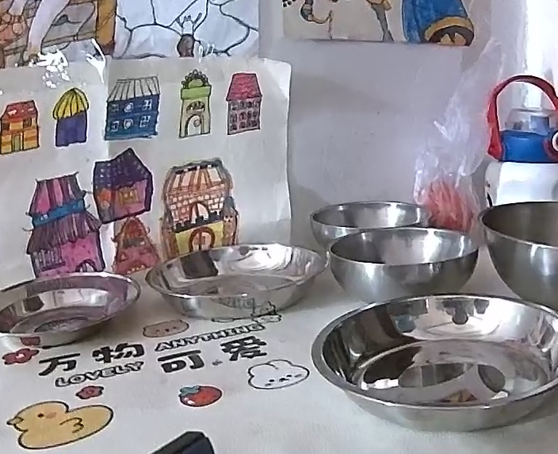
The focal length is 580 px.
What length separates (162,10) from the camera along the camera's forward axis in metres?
0.572

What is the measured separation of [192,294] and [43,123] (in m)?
0.230

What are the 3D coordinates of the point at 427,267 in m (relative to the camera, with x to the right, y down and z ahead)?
(0.112, 0.030, 0.431)

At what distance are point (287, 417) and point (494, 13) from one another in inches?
23.98

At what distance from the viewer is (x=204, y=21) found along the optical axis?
588 millimetres

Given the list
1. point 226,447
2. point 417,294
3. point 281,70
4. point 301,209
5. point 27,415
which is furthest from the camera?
point 301,209

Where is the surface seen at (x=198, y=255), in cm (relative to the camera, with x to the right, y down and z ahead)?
(-8.1, 2.8, 58.3)

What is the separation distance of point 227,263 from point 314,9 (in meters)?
0.293

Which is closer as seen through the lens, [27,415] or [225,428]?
[225,428]

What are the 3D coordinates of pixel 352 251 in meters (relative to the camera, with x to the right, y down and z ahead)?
(0.066, 0.022, 0.528)

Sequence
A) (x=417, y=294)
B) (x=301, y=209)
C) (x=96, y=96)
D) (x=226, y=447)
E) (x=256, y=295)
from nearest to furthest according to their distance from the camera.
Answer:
(x=226, y=447) < (x=417, y=294) < (x=256, y=295) < (x=96, y=96) < (x=301, y=209)

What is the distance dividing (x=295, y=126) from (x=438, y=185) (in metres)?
0.171

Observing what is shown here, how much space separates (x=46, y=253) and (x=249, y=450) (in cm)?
36.6

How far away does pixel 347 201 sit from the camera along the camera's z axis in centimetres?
67.3

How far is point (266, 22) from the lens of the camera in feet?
2.005

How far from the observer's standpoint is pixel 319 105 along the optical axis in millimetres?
650

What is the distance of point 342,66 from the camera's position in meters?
0.649

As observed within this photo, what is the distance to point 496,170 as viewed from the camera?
619mm

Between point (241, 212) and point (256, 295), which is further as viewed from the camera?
point (241, 212)

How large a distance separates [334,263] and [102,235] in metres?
0.257

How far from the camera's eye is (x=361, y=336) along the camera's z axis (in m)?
0.380

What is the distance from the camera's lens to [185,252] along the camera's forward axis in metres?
0.619

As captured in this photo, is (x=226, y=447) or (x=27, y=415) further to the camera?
(x=27, y=415)
